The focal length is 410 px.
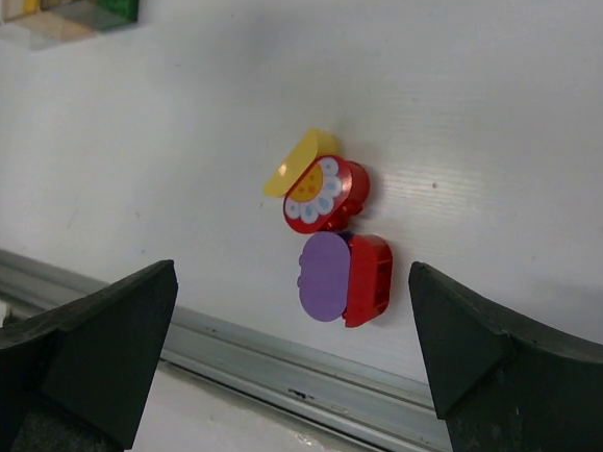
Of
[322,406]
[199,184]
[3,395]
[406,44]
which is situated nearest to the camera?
[3,395]

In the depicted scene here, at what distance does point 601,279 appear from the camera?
228 millimetres

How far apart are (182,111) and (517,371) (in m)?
0.39

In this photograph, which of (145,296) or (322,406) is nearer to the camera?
(145,296)

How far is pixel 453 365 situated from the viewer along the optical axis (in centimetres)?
10.5

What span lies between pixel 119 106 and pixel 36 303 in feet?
0.98

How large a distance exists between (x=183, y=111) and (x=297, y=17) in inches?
5.72

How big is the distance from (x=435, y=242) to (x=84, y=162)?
0.42 metres

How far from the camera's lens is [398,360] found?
291 millimetres

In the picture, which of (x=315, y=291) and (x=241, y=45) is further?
(x=241, y=45)

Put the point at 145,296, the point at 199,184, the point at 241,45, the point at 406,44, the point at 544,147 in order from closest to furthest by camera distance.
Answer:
the point at 145,296 < the point at 544,147 < the point at 406,44 < the point at 241,45 < the point at 199,184

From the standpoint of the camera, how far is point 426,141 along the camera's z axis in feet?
0.92

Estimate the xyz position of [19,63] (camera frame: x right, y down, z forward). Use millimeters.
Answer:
(-403, -232, 578)

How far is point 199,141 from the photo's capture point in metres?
0.39

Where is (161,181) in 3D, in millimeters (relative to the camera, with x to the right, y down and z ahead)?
(-143, -45, 420)

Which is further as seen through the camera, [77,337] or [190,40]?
[190,40]

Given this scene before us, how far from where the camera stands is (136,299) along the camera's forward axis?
117 mm

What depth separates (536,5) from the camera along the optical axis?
0.802ft

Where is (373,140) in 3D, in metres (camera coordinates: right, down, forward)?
(0.053, -0.063, 0.300)

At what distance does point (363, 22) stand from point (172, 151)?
0.729 feet

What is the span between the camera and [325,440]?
1.058 feet

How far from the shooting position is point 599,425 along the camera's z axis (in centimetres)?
5.6

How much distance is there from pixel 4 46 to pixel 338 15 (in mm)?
560
